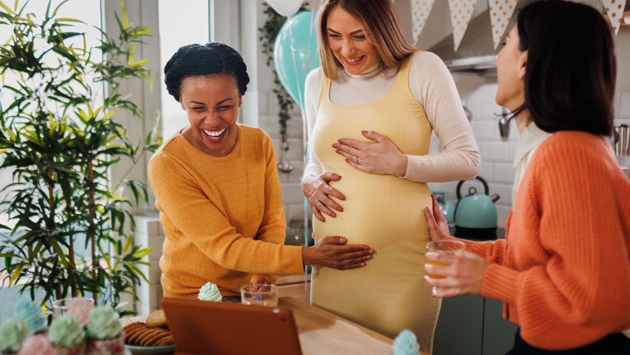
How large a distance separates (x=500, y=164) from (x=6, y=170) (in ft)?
9.03

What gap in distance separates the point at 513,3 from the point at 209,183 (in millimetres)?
1650

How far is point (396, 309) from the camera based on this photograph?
1444 mm

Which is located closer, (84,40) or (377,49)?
(377,49)

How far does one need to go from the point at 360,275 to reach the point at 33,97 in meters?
1.89

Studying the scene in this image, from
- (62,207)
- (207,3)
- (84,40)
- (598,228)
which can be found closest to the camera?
(598,228)

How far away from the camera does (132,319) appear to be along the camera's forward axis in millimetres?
1384

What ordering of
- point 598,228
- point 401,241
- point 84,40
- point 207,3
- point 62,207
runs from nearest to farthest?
point 598,228 < point 401,241 < point 84,40 < point 62,207 < point 207,3

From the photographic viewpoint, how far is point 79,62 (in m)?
2.40

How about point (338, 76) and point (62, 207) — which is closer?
point (338, 76)

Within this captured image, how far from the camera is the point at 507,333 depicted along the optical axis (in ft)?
8.06

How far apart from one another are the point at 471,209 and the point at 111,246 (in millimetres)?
2056

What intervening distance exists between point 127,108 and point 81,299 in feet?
5.66

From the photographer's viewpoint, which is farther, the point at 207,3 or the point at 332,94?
the point at 207,3

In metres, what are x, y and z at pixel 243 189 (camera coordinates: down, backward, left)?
(0.04, -1.63, 0.22)

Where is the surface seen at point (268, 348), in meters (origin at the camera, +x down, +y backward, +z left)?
(0.31, -0.95, 0.09)

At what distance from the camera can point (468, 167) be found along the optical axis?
1.44m

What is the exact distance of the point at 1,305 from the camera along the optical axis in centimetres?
276

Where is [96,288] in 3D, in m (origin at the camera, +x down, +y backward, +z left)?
(0.51, -2.43, 1.01)

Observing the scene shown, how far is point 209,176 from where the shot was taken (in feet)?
5.16

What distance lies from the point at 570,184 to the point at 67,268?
216 centimetres

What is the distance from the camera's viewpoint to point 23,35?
225cm

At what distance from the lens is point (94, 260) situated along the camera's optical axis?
249cm
